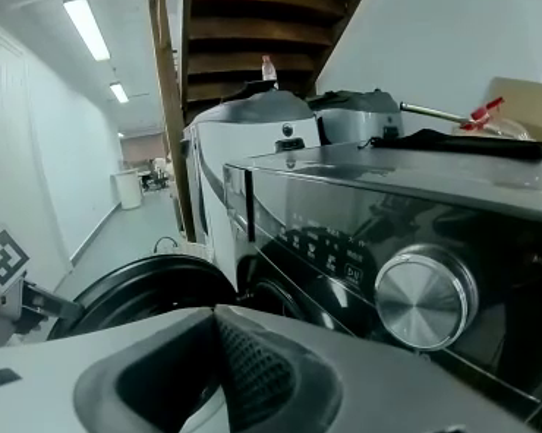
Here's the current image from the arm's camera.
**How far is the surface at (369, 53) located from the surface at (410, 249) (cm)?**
My estimate is 182 cm.

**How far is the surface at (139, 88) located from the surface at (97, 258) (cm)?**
My estimate is 351 cm.

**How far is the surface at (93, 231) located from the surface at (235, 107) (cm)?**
My estimate is 257 cm.

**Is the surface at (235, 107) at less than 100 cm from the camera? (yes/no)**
yes

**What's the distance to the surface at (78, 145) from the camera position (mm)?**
It's roughly 2060 mm from the lens.

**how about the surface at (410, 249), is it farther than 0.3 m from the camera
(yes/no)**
no

